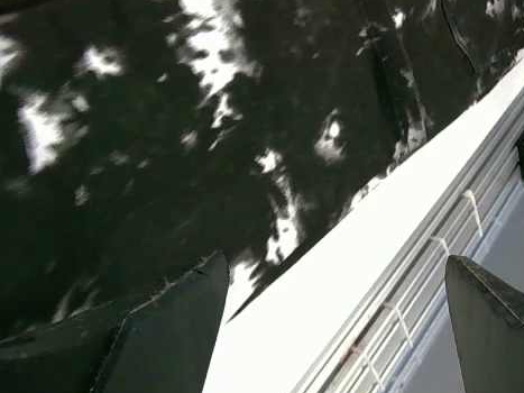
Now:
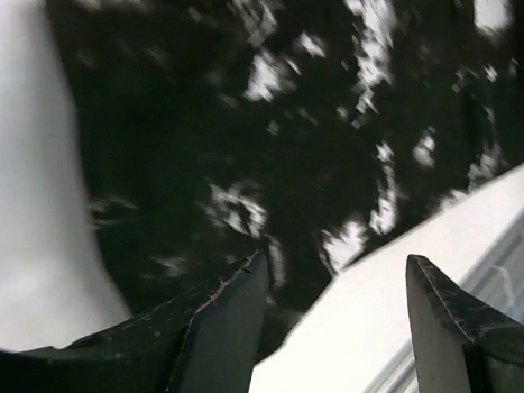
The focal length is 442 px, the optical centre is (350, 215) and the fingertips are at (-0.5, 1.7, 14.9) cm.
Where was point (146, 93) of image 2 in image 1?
out of view
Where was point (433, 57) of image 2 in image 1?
[319, 19]
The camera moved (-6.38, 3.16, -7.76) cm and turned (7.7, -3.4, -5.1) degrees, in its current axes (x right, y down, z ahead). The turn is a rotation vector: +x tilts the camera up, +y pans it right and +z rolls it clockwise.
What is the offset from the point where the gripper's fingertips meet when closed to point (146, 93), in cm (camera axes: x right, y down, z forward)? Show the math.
In image 1: out of view, so can't triangulate
Depth by eye: about 18.6 cm
Right of the camera = (x - centre x) * depth / focal length = (146 - 350) * 18.6 / 442 = -8.6 cm
Down from the camera = (y - centre y) * depth / focal length = (93 - 215) * 18.6 / 442 = -5.1 cm
Offset = (right, down, depth) - fingertips = (-8.6, -5.1, 18.6) - (-0.5, 1.7, 14.9) = (-8.1, -6.8, 3.7) cm
If I closed now, would that point be between the fingertips? no
